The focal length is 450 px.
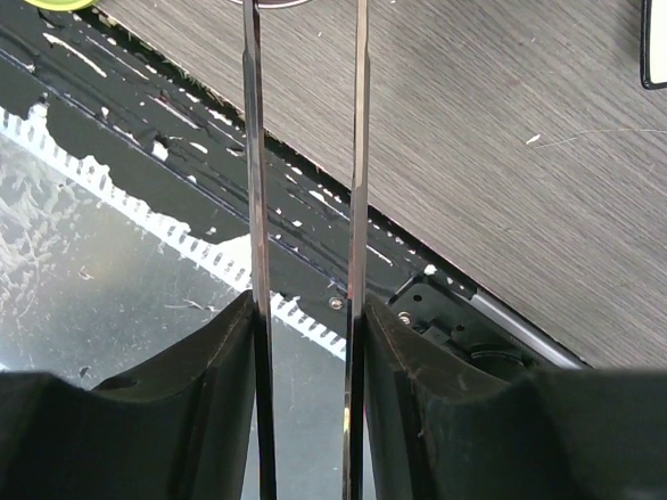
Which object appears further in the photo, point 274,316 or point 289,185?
point 274,316

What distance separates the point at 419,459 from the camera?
6.4 centimetres

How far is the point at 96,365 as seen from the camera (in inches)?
19.05

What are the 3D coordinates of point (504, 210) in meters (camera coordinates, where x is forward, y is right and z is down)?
(0.289, 0.109, -0.026)

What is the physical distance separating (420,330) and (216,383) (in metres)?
0.281

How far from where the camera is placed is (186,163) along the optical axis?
32.4 cm

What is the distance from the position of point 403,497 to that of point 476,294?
0.873 ft

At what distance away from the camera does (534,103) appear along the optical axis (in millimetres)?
252

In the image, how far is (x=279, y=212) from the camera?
0.329 m

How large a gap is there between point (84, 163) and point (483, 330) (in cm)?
33.4

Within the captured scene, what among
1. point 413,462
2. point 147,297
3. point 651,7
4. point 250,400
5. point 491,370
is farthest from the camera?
point 147,297

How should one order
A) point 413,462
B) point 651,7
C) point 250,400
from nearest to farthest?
1. point 413,462
2. point 250,400
3. point 651,7

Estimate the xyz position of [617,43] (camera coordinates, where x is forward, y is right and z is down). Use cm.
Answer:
(22.9, 14.4, -10.4)

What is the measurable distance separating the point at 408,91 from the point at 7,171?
13.33 inches

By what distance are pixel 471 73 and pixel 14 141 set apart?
13.75 inches

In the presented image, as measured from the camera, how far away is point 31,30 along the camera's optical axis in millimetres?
296

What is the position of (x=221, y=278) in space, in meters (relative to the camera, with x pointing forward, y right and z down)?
(0.374, -0.094, 0.024)

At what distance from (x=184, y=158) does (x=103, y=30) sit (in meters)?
0.097

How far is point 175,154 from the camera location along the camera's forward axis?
0.323 metres

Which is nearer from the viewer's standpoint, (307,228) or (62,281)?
(307,228)

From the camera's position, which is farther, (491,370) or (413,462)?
(491,370)

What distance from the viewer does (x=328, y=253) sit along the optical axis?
0.338 meters

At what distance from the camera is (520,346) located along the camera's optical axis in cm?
33.6
